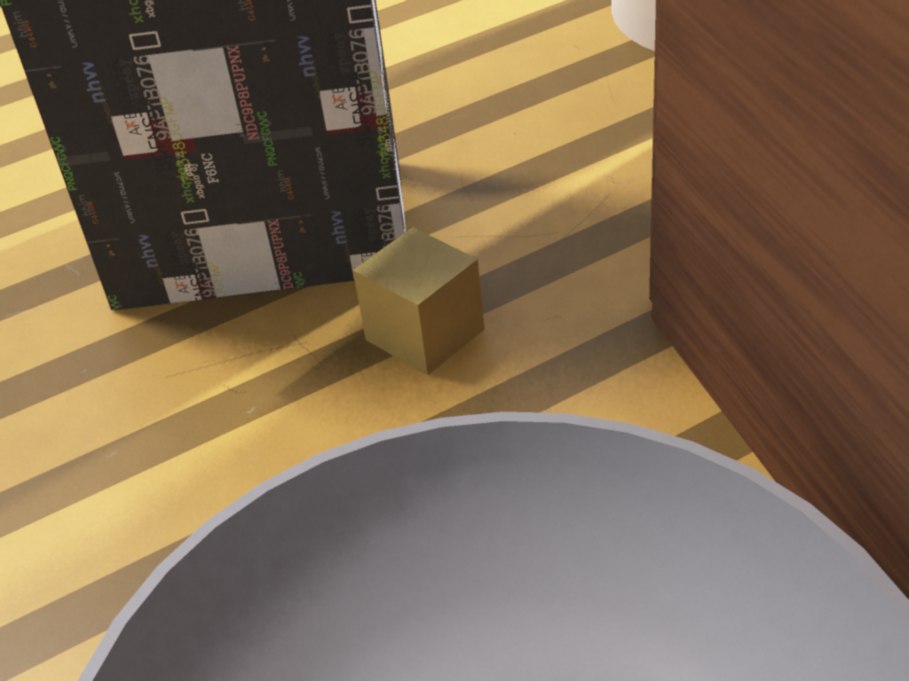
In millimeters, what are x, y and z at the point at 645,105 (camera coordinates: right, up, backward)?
(70, 87, -455)

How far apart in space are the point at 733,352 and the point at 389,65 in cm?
23.0

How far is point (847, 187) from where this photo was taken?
24.4 centimetres

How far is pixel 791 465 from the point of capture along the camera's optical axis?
1.002 feet

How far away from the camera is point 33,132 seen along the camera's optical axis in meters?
0.479

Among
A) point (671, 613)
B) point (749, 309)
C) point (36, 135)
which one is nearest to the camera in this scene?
point (671, 613)

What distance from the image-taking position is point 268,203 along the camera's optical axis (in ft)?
1.214

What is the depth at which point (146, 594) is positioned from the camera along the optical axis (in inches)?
10.16

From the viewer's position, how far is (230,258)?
38.2cm

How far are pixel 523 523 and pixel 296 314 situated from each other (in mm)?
125

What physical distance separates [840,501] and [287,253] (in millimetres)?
183

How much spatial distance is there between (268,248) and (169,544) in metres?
0.103

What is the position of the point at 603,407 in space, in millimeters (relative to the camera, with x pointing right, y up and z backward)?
(41, -19, -342)

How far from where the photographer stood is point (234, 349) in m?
0.374

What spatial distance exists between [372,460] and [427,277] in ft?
0.258

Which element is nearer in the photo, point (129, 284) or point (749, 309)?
point (749, 309)

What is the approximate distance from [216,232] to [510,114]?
0.134 meters

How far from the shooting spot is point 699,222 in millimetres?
315

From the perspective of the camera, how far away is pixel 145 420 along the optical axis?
35.5 cm

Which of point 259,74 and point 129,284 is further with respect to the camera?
point 129,284

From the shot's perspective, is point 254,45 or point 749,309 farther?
point 254,45

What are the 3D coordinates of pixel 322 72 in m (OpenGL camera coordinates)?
(-0.036, 0.074, -0.343)

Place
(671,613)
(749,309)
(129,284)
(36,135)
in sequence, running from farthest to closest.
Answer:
(36,135), (129,284), (749,309), (671,613)
